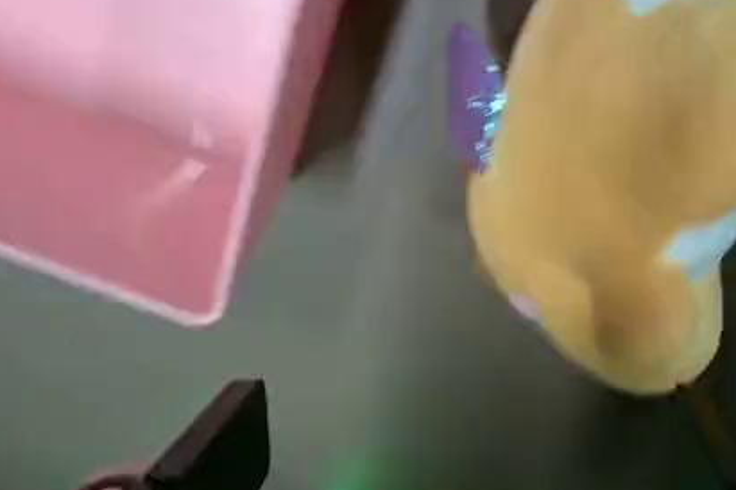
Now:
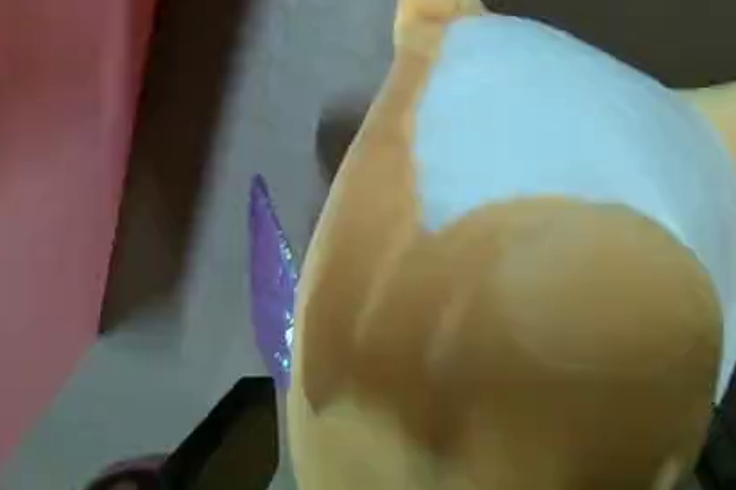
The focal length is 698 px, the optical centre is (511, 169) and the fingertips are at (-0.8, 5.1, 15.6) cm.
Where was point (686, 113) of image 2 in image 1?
out of view
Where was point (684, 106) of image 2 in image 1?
out of view
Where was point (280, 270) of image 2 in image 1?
[481, 84]
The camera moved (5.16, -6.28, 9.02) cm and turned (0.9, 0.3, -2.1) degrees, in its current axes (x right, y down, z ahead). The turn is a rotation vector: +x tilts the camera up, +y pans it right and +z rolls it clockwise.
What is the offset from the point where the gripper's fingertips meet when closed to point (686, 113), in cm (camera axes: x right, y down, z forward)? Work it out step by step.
Same point in image 1: out of view, so can't triangulate
Estimated depth: about 15.3 cm
Right of the camera = (x - centre x) * depth / focal length = (686 - 511) * 15.3 / 698 = 3.8 cm
Down from the camera = (y - centre y) * depth / focal length = (113 - 169) * 15.3 / 698 = -1.2 cm
Offset = (right, down, depth) - fingertips = (3.8, -1.2, 15.3) - (-0.8, 5.1, 15.6) = (4.6, -6.3, -0.3) cm
Between the fingers? no
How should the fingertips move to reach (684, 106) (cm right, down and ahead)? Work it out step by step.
Same point in image 1: out of view, so can't triangulate
Estimated depth: about 15.9 cm
Right of the camera = (x - centre x) * depth / focal length = (684 - 511) * 15.9 / 698 = 3.9 cm
Down from the camera = (y - centre y) * depth / focal length = (106 - 169) * 15.9 / 698 = -1.4 cm
Offset = (right, down, depth) - fingertips = (3.9, -1.4, 15.9) - (-0.8, 5.1, 15.6) = (4.7, -6.5, 0.3) cm
Between the fingers? no
